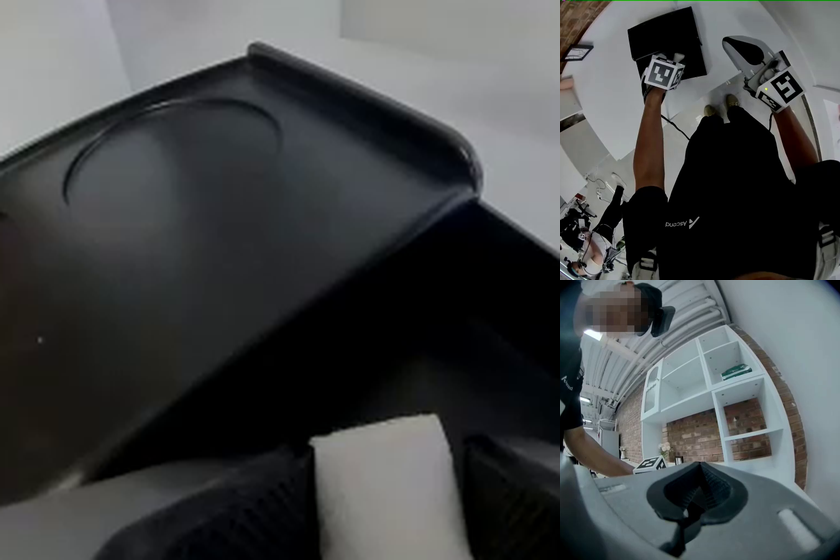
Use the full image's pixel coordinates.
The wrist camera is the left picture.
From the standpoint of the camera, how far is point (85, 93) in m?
0.212

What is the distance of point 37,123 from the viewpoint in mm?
211

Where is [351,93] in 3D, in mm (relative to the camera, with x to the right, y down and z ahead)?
(25, -73, 138)

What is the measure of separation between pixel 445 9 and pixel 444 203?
1.787 feet

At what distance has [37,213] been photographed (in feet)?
0.454

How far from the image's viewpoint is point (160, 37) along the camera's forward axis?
17.55 inches

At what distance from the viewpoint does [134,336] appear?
10.5cm

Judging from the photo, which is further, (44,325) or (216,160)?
(216,160)

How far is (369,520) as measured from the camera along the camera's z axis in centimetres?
8.6

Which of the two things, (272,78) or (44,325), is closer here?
(44,325)

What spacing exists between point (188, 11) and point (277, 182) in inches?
18.44

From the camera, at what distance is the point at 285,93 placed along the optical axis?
0.160 meters

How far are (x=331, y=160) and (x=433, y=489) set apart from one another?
0.354 feet

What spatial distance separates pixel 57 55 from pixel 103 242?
144 mm

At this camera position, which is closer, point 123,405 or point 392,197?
point 123,405

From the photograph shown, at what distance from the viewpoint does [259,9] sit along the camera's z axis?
1.321 feet

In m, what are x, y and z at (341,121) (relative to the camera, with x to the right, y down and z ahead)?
(0.022, -0.062, 0.143)
